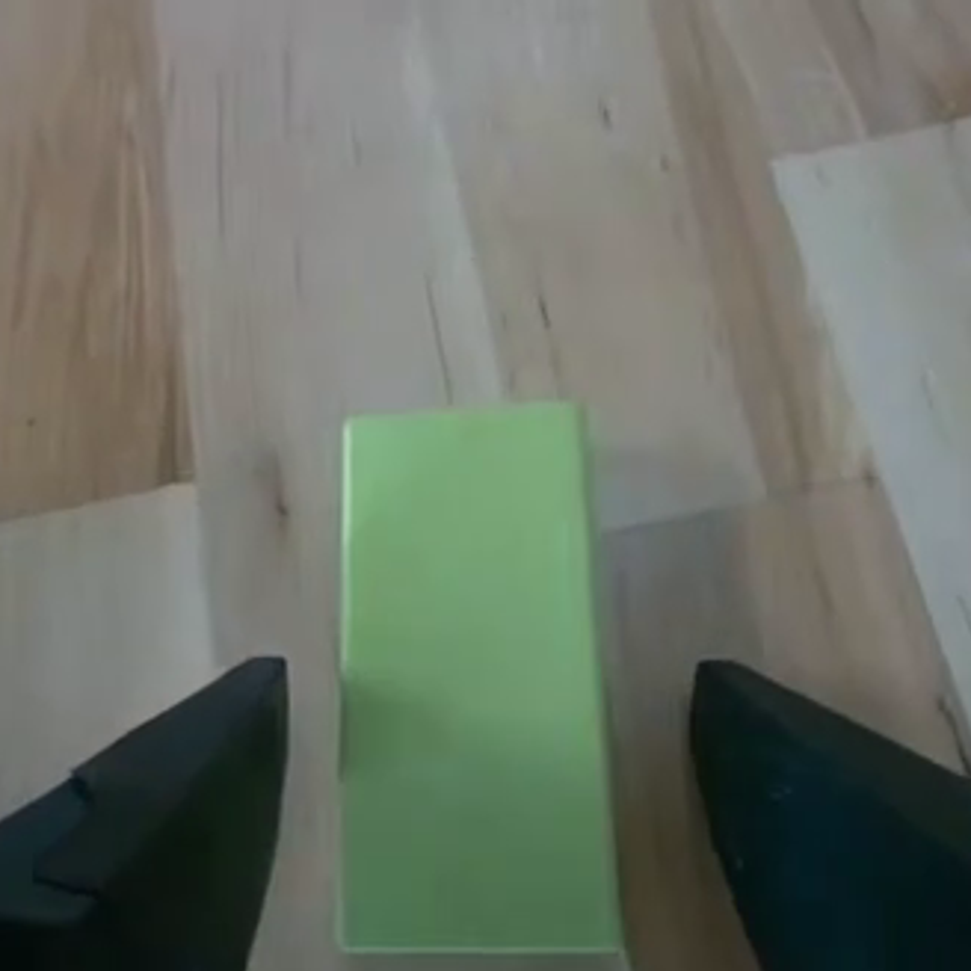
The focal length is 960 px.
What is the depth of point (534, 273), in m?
0.133
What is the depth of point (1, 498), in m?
0.134
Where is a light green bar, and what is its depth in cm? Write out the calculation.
Position in the image: (472, 682)
Opposite edges: (481, 407), (481, 951)
Size in pixels = 951 - 407 = 544 px
True size: about 5.9 cm
Depth = focal length * true size / size in pixels = 960 * 5.9 / 544 = 10.4 cm
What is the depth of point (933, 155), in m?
0.130
